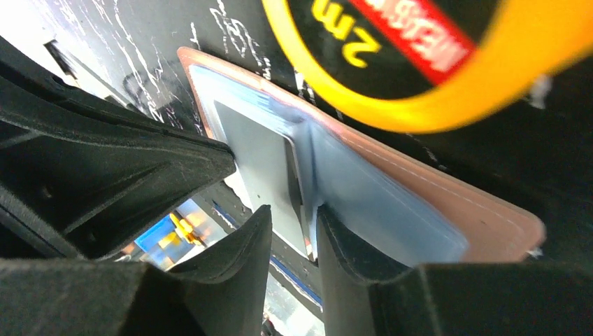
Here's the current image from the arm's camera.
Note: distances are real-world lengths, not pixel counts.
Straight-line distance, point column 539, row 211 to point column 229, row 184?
roughly 0.229 m
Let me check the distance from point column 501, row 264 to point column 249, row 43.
roughly 0.107 m
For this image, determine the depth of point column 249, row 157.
roughly 0.151 m
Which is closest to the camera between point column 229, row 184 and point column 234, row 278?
point column 234, row 278
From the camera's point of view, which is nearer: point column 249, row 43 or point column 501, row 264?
point column 501, row 264
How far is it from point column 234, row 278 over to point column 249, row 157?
roughly 0.094 m
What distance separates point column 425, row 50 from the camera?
roughly 0.047 m
